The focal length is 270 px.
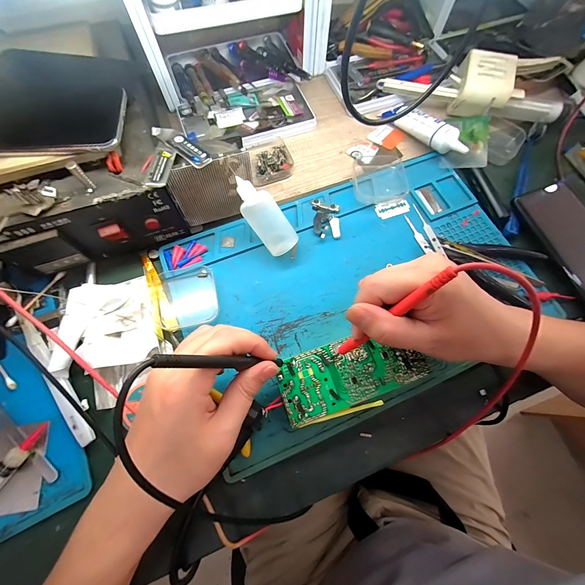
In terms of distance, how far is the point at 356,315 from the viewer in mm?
185

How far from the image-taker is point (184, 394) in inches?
6.43

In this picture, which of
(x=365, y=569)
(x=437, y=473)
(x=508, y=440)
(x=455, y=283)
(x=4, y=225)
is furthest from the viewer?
(x=508, y=440)

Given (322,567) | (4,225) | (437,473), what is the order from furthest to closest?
(437,473) > (322,567) > (4,225)

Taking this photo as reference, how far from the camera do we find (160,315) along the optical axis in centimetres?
28.2

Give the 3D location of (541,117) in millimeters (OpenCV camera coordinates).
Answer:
(334, -234, 364)

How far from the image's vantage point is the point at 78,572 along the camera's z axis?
0.508 ft

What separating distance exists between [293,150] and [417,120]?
166 mm

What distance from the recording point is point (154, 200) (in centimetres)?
24.9

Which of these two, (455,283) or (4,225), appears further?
(4,225)

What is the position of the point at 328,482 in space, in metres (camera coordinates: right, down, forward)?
(0.032, 0.169, 0.242)

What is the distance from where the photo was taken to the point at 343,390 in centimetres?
24.1

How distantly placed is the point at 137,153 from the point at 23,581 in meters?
0.361

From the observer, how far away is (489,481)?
17.48 inches

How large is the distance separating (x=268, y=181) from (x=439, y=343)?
0.898ft

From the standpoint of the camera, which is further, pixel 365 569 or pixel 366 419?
pixel 365 569

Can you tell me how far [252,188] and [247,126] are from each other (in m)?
0.167

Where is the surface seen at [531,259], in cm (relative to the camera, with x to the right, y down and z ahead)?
(26.6, -3.7, 30.3)

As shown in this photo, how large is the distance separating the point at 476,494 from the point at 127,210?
631 millimetres

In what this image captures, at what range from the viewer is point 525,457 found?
900 millimetres

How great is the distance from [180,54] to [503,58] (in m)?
0.447

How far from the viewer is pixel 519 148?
36.8 cm

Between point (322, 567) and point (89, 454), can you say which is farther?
point (322, 567)
